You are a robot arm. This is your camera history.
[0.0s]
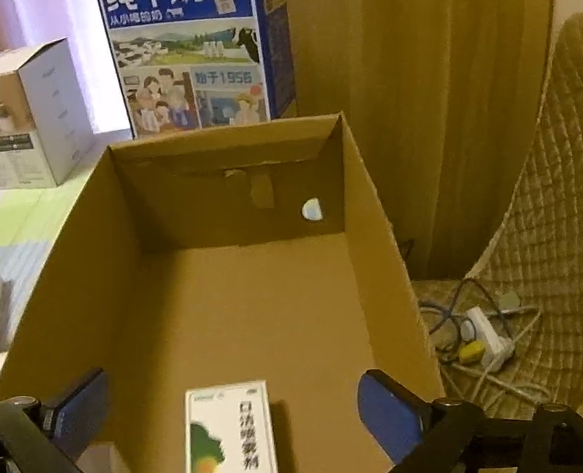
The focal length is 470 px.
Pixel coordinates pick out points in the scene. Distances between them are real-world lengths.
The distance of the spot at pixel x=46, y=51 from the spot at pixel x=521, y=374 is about 33.5 inches.
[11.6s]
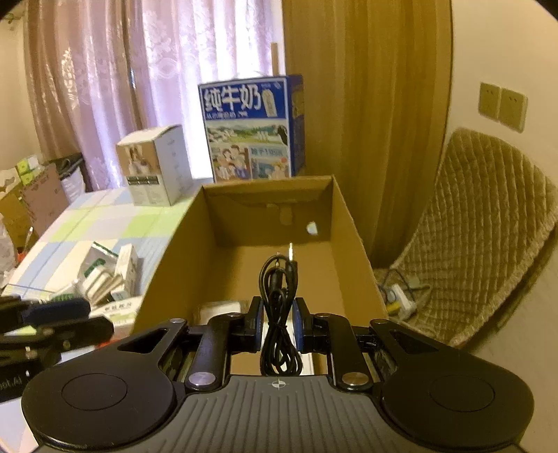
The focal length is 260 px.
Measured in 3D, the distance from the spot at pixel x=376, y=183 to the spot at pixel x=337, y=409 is 31.7 inches.
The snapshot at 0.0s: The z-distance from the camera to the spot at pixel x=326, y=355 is 14.4 inches.
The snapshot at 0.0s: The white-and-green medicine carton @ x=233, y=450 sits 10.7 inches from the camera.
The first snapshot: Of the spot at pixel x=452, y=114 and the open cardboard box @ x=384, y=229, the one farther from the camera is the spot at pixel x=452, y=114.
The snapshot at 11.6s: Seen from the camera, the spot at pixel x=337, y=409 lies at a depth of 1.9 inches.
